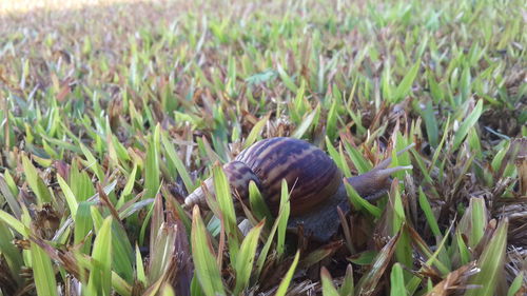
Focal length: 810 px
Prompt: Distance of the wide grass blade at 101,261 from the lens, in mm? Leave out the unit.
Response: 295

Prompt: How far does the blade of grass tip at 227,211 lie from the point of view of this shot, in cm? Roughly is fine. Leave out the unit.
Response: 33

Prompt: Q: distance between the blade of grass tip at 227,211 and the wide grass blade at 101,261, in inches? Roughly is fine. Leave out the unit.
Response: 2

